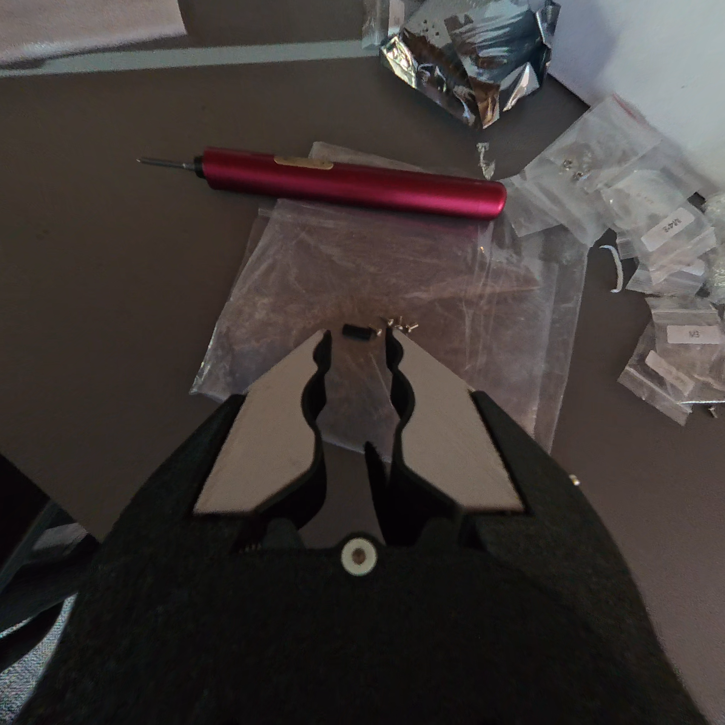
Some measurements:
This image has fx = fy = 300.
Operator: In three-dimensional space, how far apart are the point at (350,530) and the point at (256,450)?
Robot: 96 millimetres
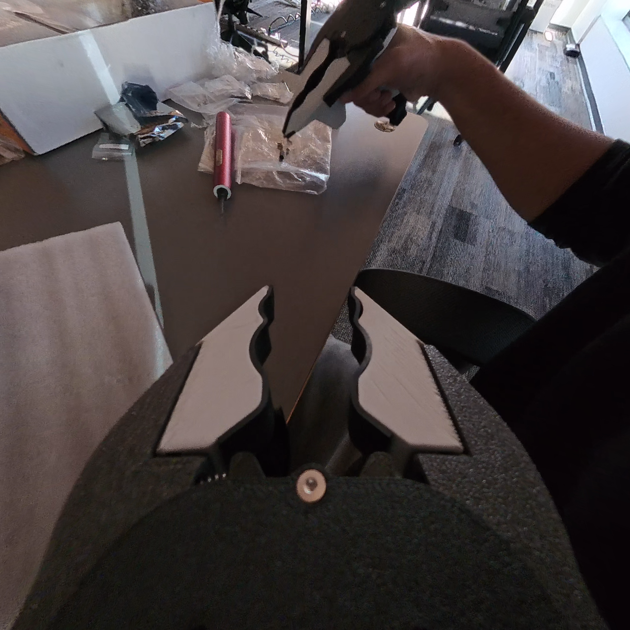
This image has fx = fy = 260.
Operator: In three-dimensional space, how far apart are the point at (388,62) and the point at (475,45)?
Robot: 1888 millimetres
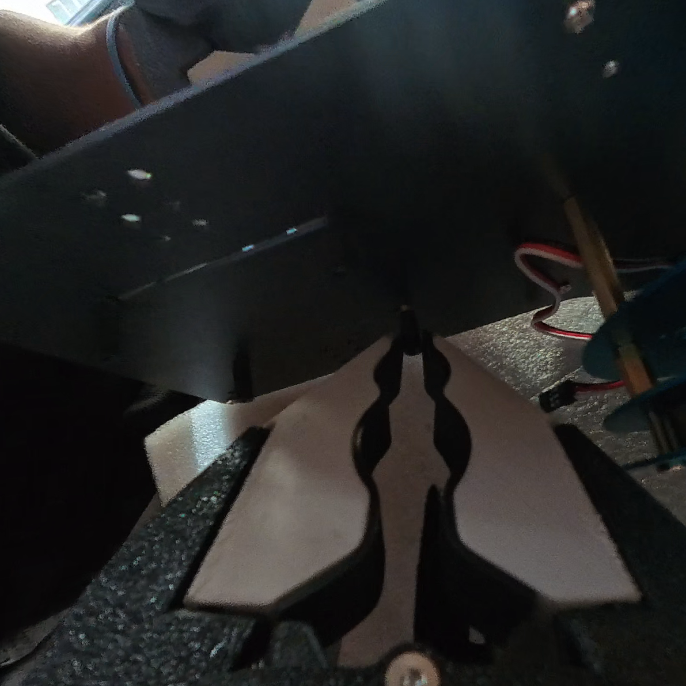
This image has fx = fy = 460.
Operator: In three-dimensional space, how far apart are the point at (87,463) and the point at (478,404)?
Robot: 290 millimetres
